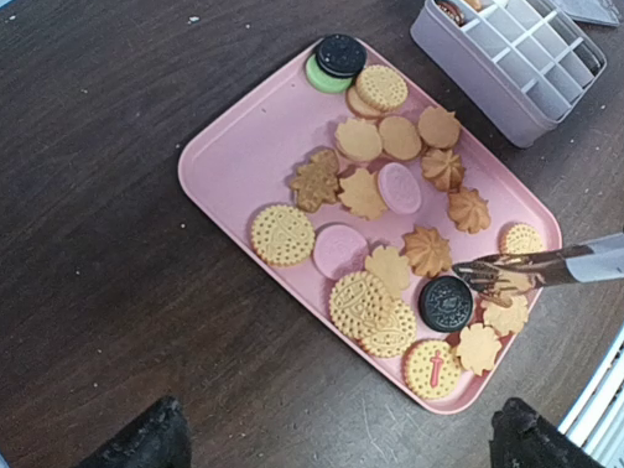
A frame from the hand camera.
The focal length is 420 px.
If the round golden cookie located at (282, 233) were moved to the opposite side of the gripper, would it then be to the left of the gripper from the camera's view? no
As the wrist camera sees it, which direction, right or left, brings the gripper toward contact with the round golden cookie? left
